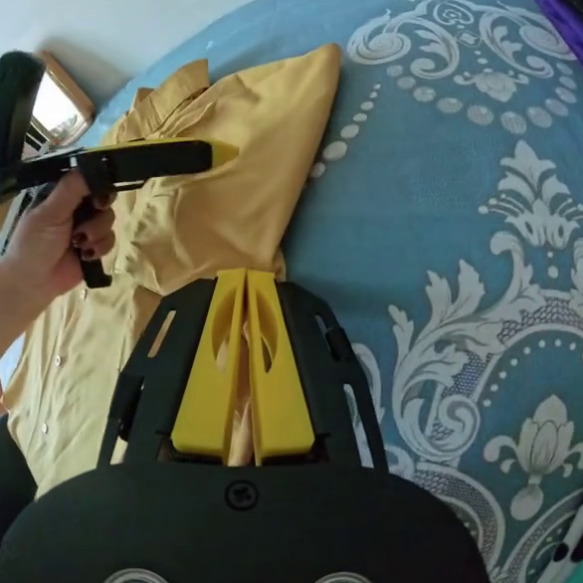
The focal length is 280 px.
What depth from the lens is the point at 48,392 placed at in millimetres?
369

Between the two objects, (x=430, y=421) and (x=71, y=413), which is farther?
(x=71, y=413)

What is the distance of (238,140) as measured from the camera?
282mm

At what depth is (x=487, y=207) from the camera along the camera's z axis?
0.166m

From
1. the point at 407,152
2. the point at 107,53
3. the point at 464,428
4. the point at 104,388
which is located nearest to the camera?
the point at 464,428

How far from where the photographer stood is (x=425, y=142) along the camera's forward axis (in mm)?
200

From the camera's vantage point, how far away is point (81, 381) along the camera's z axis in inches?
12.70

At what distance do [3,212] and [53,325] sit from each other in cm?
288.3

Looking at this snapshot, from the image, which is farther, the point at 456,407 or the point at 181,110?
the point at 181,110

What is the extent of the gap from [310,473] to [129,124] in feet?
1.873

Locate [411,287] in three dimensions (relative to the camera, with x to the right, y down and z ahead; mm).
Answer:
(80, -2, 178)

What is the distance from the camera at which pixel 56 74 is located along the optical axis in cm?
60.2

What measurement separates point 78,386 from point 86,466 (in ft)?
0.397

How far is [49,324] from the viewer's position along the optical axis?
45.3cm

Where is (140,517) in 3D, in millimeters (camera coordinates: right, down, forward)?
(-26, 43, 37)

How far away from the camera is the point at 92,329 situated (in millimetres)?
345

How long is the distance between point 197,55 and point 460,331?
0.728m

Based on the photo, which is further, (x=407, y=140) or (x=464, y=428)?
(x=407, y=140)

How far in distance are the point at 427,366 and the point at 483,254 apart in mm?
81

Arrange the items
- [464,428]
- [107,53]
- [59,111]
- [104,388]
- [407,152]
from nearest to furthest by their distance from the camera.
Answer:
[464,428] → [407,152] → [104,388] → [107,53] → [59,111]

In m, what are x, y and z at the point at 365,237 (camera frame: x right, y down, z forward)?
(0.056, -0.040, 0.204)

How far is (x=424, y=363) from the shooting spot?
0.162 metres

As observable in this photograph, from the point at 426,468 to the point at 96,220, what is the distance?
0.964ft
